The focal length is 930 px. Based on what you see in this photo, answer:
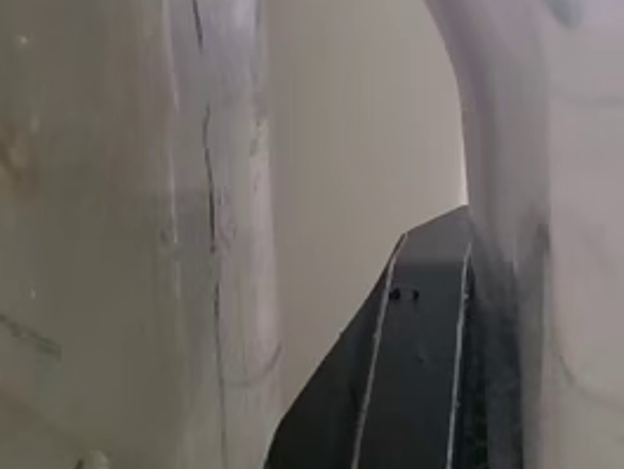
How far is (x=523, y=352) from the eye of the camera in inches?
2.99

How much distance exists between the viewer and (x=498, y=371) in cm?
7.8

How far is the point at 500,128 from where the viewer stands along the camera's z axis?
0.075 metres

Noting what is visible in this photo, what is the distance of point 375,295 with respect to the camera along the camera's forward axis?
7.8 centimetres

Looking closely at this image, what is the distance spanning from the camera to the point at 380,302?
0.074 metres

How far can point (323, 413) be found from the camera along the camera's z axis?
0.066m

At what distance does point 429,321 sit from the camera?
0.072 metres

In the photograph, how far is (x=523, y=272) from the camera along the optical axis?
0.074 meters

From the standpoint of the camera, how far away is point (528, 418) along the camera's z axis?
78 mm
